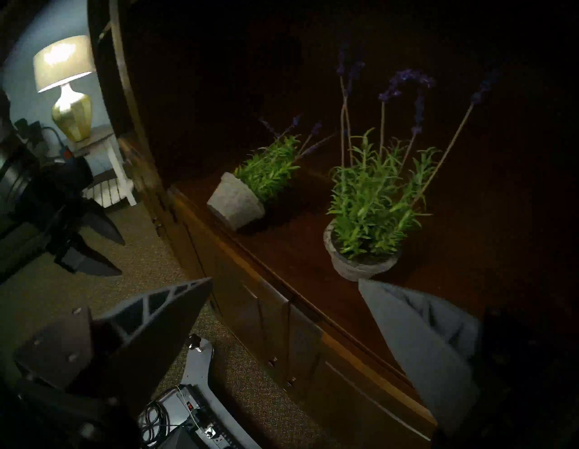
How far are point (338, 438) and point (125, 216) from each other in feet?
6.266

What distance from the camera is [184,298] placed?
8.5 centimetres

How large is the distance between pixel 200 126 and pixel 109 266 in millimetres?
392

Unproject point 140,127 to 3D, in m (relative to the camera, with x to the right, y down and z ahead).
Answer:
(-0.304, -0.199, 0.421)

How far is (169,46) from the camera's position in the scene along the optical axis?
1.252 ft

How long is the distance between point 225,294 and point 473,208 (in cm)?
57.6

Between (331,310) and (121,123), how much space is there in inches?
42.59

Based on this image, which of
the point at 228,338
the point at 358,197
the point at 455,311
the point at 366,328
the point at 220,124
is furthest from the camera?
the point at 228,338

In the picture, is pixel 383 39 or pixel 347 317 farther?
pixel 383 39

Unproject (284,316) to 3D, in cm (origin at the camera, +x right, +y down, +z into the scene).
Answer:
(-0.1, 14.1, 32.5)

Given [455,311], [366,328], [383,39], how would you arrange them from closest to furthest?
[455,311] → [366,328] → [383,39]

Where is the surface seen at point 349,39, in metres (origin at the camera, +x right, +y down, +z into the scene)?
(0.109, -0.313, 0.332)

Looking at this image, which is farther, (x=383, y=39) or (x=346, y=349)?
(x=383, y=39)

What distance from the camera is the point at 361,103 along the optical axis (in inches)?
15.10

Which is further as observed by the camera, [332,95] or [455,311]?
[332,95]

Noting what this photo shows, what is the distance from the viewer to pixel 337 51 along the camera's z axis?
0.358 metres

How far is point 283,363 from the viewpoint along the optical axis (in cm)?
48.8

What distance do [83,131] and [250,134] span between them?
5.049ft

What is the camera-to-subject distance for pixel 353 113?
0.407 m

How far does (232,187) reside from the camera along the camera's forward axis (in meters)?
0.345

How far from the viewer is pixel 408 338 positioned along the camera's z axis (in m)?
0.074

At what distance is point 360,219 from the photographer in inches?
9.27

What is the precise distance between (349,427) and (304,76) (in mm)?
768
